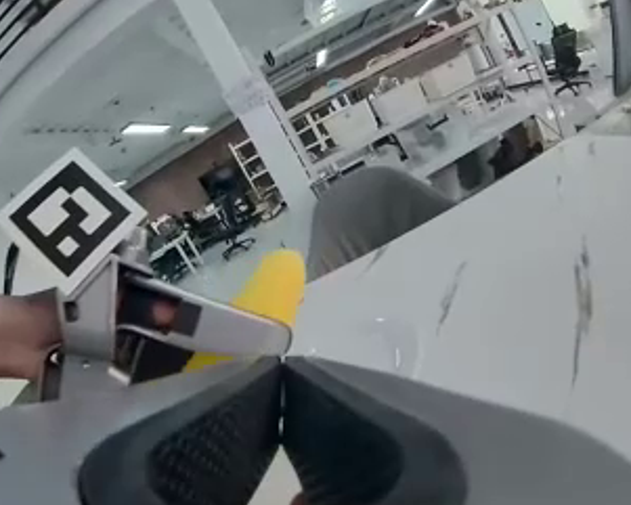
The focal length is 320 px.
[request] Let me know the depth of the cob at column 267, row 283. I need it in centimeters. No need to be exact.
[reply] About 24 cm.
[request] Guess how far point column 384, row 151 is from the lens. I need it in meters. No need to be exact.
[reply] About 2.43 m.
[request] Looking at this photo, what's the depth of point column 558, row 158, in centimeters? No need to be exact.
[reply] About 43 cm.
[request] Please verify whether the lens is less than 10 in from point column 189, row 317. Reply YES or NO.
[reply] YES.
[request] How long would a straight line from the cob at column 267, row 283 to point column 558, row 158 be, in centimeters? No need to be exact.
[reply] About 48 cm.
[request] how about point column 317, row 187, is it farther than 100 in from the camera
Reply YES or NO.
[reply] NO.
